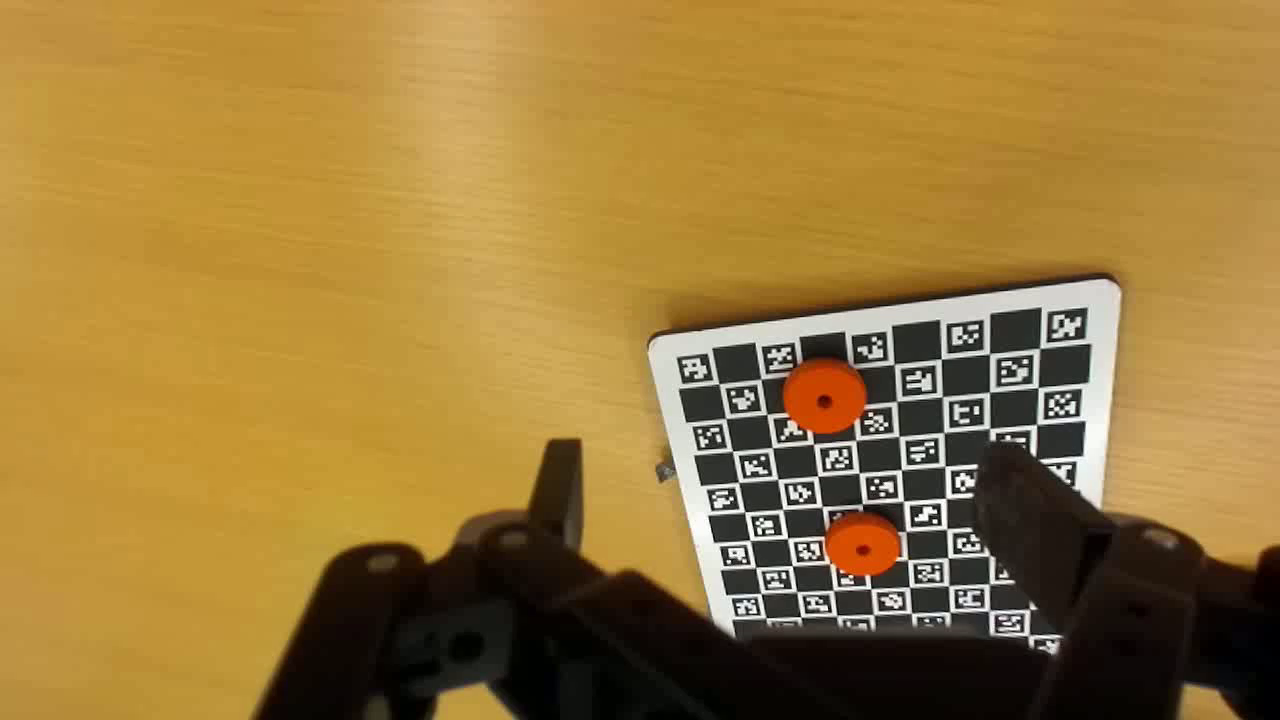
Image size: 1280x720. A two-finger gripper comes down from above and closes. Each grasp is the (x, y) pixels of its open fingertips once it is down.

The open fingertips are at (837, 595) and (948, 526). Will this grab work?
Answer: No

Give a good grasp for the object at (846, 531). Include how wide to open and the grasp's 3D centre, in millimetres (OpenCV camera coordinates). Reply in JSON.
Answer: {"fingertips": [[804, 543], [919, 532]], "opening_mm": 58, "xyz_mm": [113, 90, 381]}

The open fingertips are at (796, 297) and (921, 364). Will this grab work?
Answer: No

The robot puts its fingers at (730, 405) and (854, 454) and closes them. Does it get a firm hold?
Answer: No

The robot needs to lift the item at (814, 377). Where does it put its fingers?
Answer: [[761, 399], [888, 384]]

